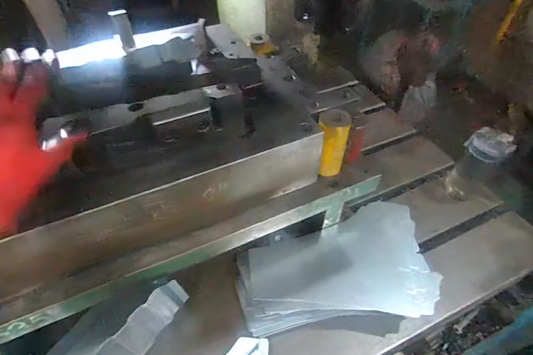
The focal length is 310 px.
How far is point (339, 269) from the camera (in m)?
0.566
